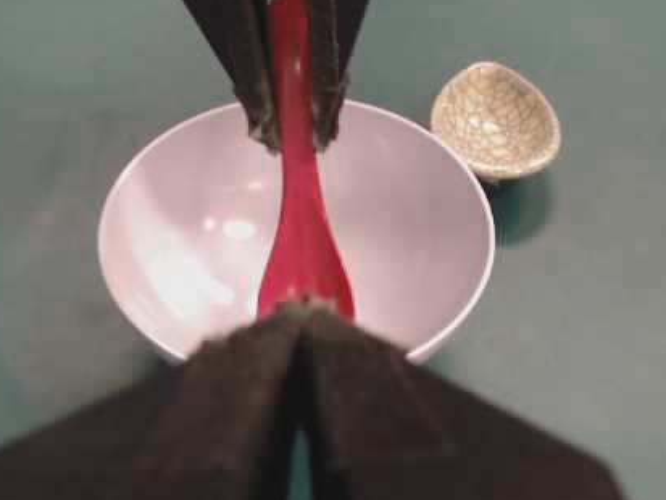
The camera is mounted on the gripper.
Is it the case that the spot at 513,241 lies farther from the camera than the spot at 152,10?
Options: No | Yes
No
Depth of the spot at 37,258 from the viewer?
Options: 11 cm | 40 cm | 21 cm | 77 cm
40 cm
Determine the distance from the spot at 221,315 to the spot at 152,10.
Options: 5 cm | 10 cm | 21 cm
21 cm
